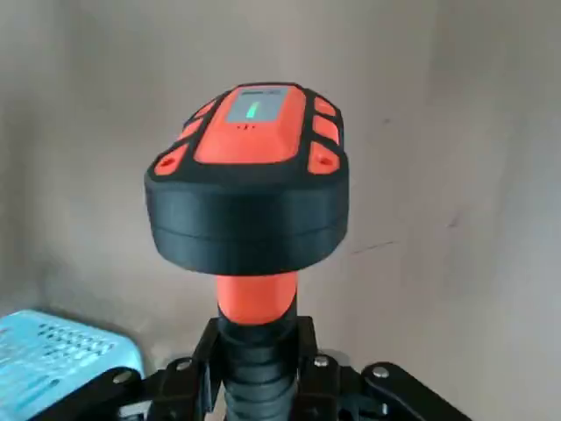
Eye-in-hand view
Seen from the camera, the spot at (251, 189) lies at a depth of 92 millimeters.
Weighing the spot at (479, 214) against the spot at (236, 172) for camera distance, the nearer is the spot at (236, 172).
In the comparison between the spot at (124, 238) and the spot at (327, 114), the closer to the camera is the spot at (327, 114).
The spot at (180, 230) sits 98 millimeters from the camera.
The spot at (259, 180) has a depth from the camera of 95 millimeters.
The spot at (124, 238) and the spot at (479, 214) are 393 millimeters apart.
